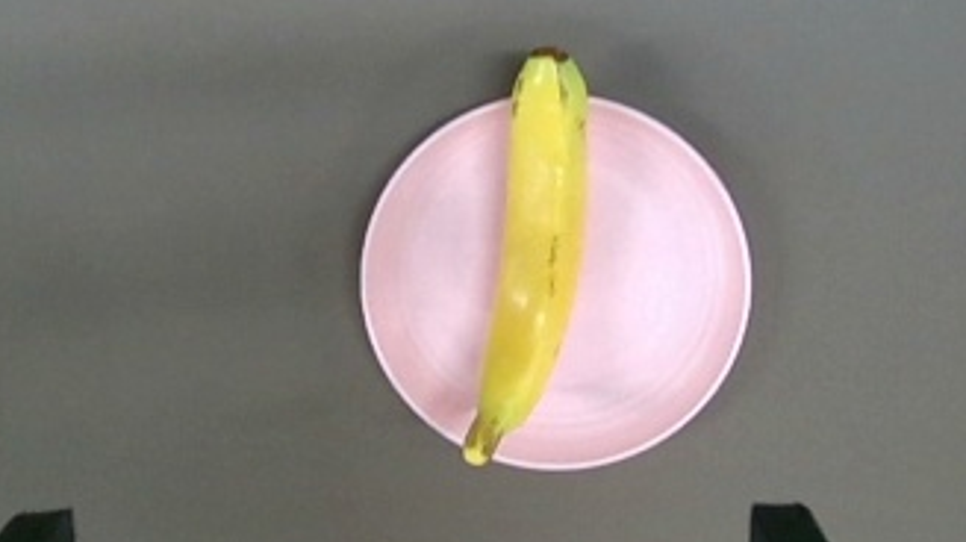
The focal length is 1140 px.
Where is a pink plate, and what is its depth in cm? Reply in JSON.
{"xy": [664, 301], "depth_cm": 59.4}
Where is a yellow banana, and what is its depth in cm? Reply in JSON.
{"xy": [546, 210], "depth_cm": 53.2}
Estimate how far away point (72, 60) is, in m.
0.598
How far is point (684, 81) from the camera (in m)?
0.581
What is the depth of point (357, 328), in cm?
61.2
